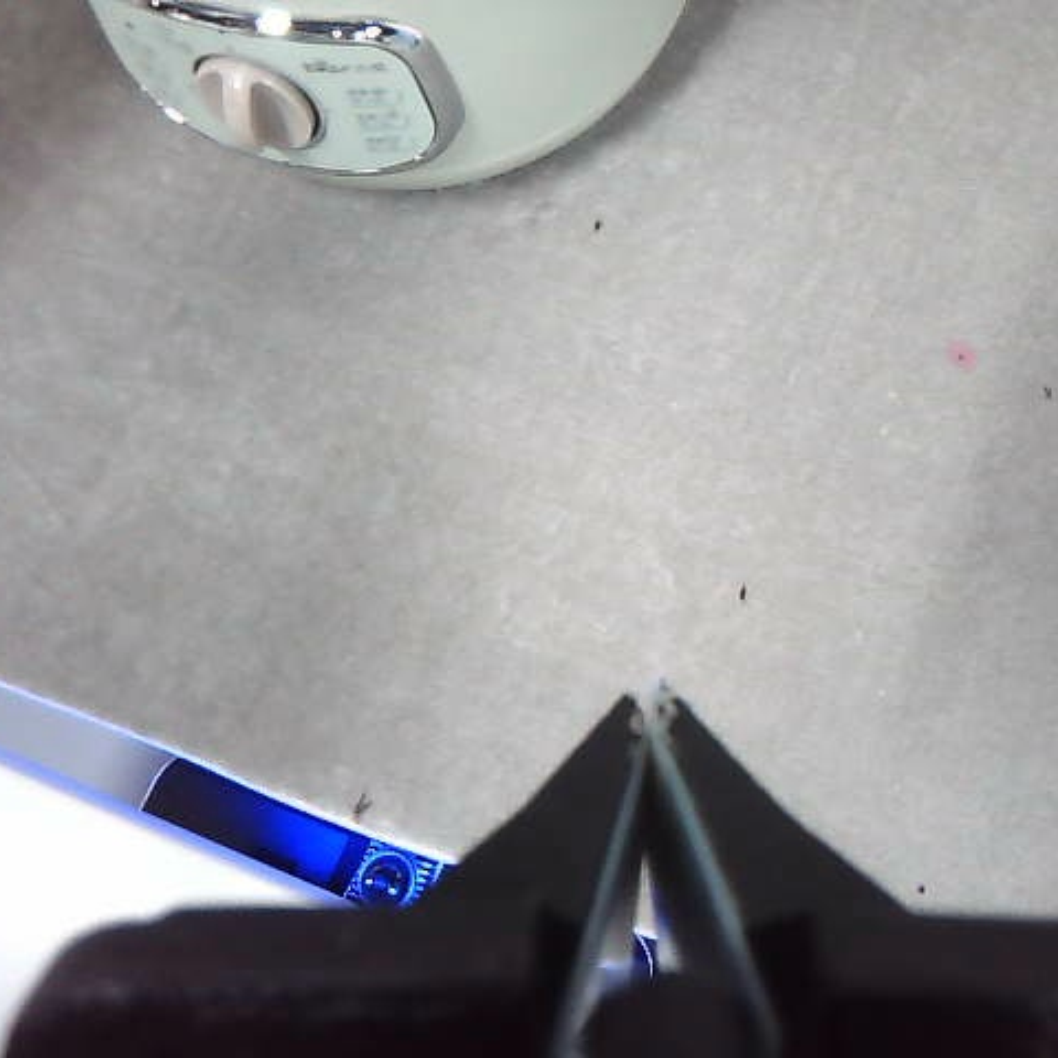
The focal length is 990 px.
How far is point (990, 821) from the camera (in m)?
0.37
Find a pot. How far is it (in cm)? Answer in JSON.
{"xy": [556, 91], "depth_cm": 36.8}
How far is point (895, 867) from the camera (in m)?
0.37
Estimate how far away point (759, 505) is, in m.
0.40
